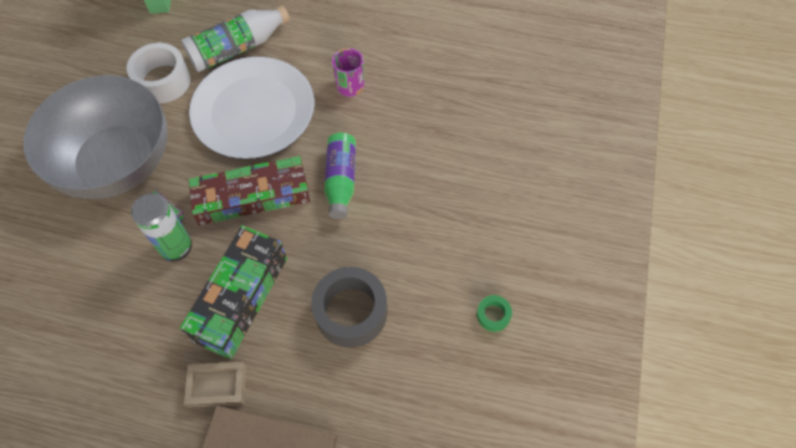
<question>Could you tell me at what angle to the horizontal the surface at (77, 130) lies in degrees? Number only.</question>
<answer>42</answer>
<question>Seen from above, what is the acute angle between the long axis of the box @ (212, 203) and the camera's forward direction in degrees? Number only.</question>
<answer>77</answer>
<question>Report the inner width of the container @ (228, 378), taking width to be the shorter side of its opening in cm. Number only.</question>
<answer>4.0</answer>
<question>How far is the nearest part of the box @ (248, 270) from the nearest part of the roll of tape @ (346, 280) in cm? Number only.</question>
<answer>7.6</answer>
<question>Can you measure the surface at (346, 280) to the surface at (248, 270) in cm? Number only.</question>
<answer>14.6</answer>
